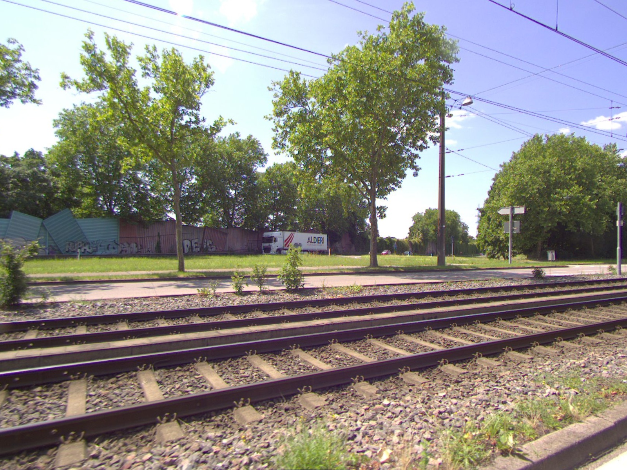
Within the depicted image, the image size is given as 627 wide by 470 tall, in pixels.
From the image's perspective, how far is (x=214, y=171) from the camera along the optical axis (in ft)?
176

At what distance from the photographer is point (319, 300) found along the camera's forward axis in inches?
370

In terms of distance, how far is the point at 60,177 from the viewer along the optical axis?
41.1m

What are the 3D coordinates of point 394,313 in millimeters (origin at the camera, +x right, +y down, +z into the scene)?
(1529, 1433, 7329)

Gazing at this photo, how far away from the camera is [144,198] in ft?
158

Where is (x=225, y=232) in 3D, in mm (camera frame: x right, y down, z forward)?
(-13672, -427, 60003)

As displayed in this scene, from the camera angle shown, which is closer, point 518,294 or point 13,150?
point 518,294

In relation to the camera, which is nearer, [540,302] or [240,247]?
[540,302]

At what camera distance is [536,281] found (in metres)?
14.2

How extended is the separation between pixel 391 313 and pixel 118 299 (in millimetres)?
6221

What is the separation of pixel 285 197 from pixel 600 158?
151 feet

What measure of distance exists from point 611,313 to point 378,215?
1650cm

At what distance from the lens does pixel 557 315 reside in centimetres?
826

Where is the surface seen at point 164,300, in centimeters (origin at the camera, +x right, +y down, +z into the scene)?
(-355, 150, 912)

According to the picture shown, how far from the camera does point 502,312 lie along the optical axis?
8148mm

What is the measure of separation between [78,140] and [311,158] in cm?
3089

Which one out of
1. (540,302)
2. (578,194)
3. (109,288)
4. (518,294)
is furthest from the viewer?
(578,194)

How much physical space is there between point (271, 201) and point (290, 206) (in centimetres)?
375

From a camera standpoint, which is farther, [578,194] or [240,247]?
[240,247]

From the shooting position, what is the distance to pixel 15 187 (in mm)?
39988

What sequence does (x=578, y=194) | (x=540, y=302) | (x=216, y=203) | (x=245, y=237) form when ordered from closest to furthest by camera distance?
(x=540, y=302) → (x=578, y=194) → (x=216, y=203) → (x=245, y=237)

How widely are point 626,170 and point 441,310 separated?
61.8 m

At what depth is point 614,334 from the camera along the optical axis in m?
6.39
